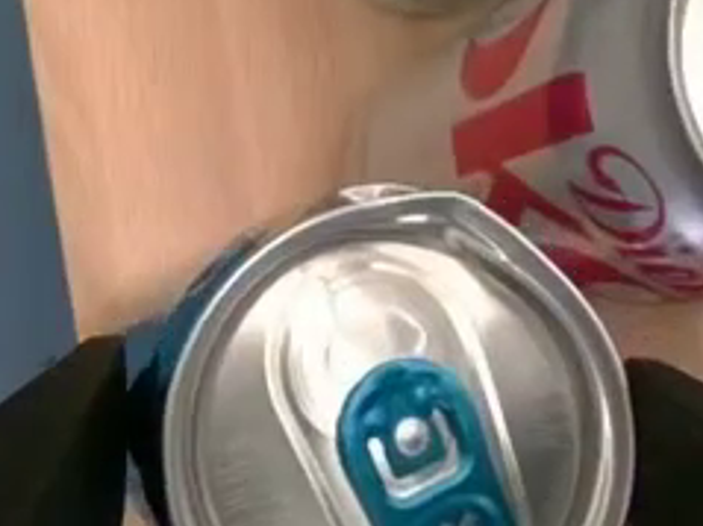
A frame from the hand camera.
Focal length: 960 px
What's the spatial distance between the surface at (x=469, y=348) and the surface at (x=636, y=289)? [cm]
That's roughly 4.8cm.

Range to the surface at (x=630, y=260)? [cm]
I'd say 14.5cm.

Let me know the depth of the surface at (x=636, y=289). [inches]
The camera is 6.0in from the surface at (x=636, y=289).

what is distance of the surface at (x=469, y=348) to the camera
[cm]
It's 11.7cm away.

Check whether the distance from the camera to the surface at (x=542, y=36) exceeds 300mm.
no

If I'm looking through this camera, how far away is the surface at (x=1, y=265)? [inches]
It's 14.0in away.

